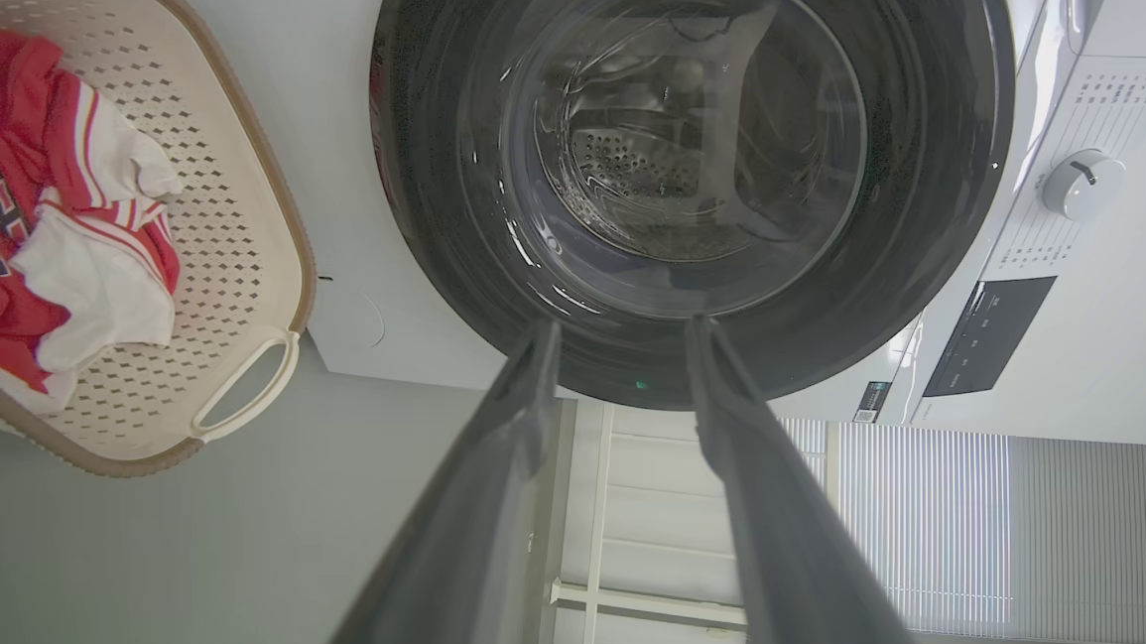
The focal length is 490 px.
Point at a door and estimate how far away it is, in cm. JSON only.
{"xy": [923, 158], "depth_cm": 36.0}
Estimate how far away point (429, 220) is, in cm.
43.6
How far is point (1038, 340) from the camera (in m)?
0.506
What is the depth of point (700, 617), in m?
1.820
